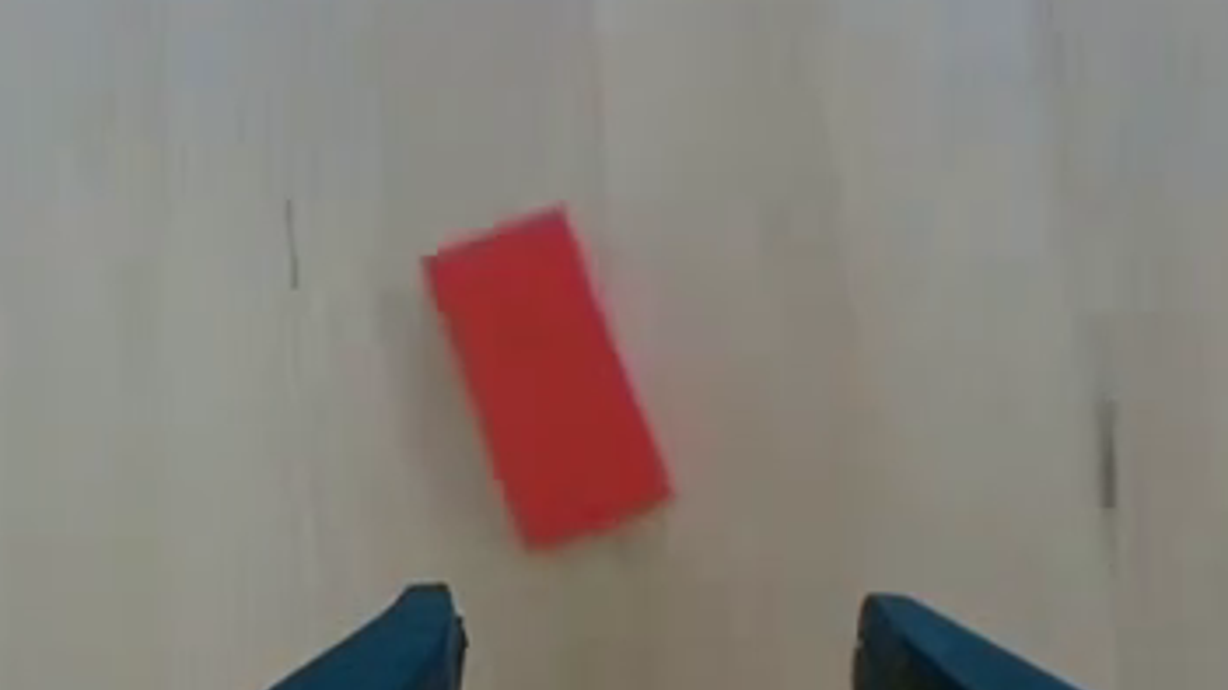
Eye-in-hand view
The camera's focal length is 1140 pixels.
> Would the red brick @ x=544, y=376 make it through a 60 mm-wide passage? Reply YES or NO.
YES
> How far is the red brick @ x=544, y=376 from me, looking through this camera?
225 mm
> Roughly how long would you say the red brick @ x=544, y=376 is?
64 mm
